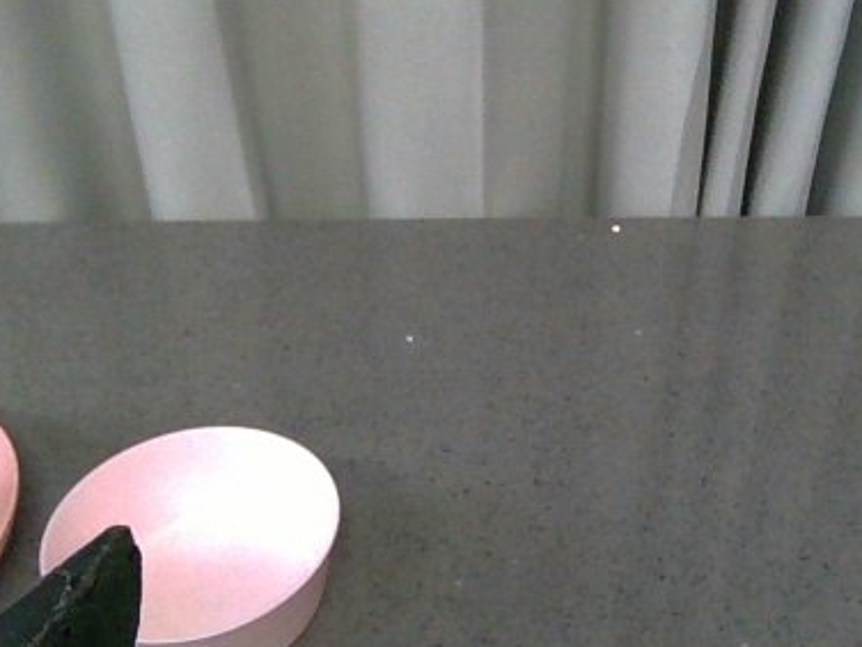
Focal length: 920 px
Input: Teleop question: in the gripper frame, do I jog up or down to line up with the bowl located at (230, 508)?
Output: Down.
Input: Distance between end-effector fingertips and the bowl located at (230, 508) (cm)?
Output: 35.1 centimeters.
